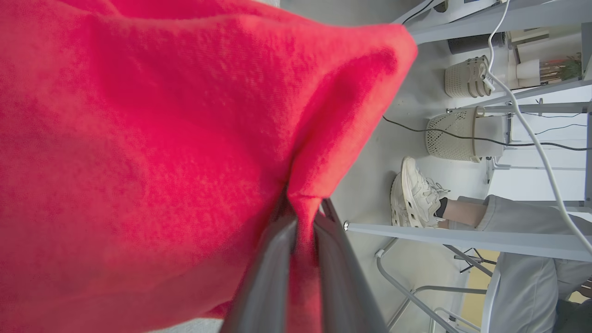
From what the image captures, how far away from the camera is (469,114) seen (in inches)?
39.86

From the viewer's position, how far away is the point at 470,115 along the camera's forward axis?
100.9 centimetres

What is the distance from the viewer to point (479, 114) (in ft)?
3.242
